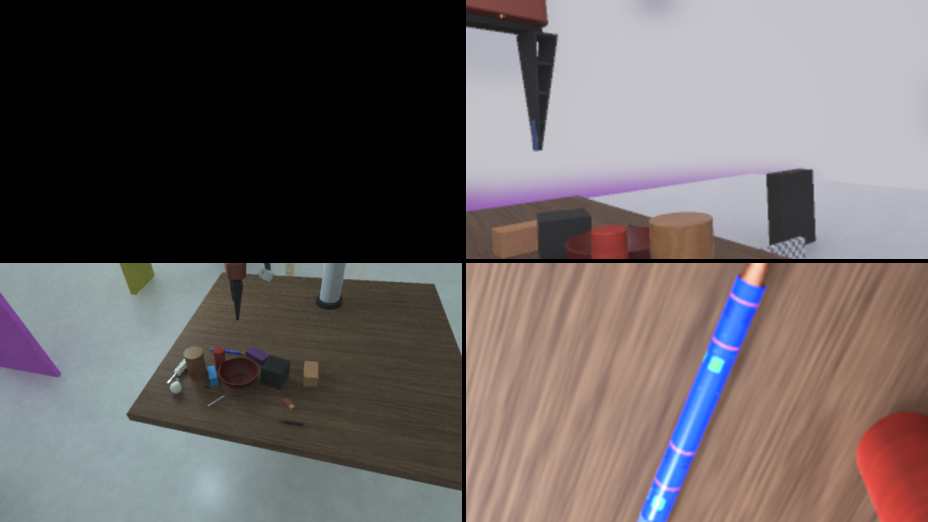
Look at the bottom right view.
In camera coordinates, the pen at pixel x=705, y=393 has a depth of 9.3 inches.
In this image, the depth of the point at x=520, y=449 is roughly 9.9 inches.
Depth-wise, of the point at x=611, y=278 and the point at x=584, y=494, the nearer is the point at x=611, y=278.
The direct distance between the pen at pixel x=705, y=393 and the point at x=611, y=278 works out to 1.8 inches.
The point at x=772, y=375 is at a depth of 9.6 inches.
